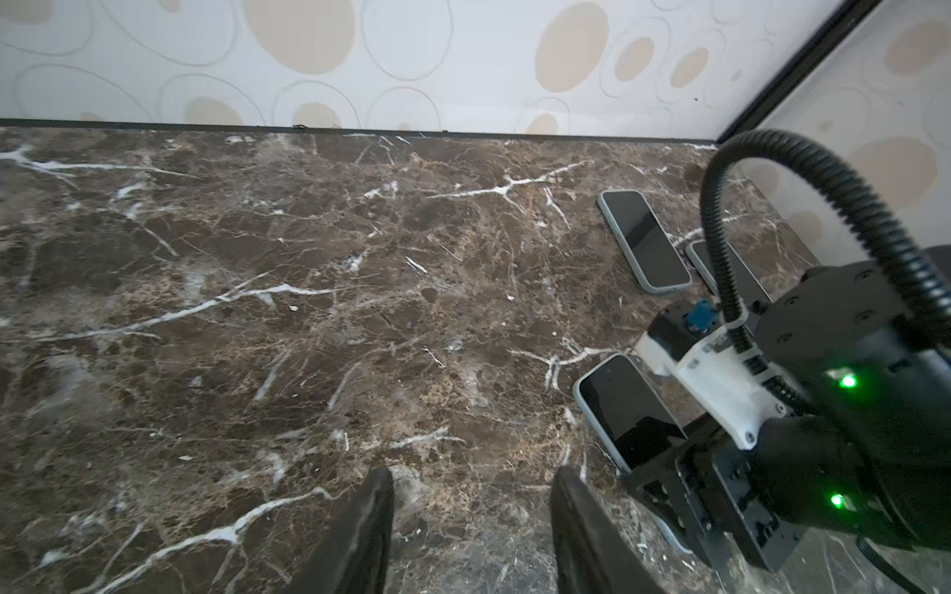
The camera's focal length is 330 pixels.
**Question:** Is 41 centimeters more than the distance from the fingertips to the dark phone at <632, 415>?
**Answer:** Yes

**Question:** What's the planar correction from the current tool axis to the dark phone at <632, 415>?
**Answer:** Right 15.5 centimeters and down 14.6 centimeters

